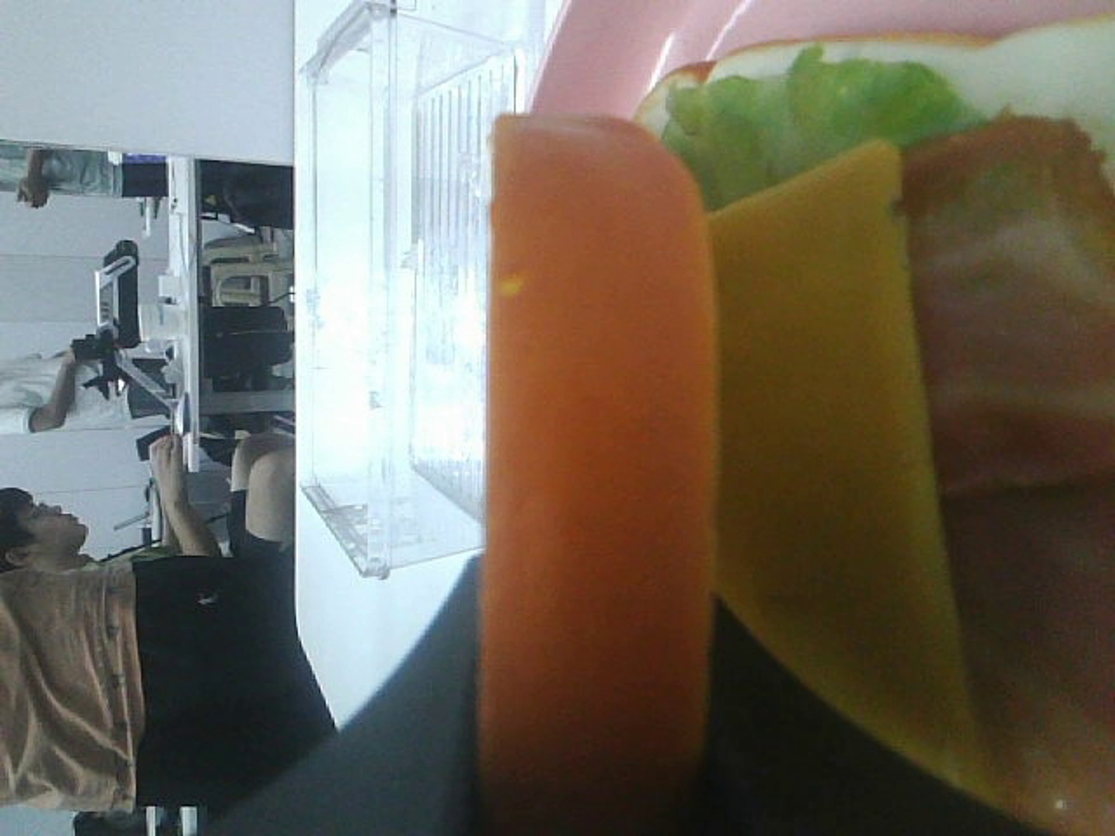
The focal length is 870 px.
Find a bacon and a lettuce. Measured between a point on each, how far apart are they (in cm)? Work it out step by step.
Bacon: pixel (1007, 201), depth ≈ 10.3 cm
Lettuce: pixel (744, 134), depth ≈ 14.2 cm
Gap in the image plane ≈ 2.9 cm
Depth gap = 14.2 − 10.3 = 3.9 cm
Straight-line distance = √(gap in the image plane² + depth gap²) = √(2.9² + 3.9²) = 4.9 cm
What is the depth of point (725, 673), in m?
0.084
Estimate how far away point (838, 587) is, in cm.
11.9
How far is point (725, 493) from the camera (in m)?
0.139
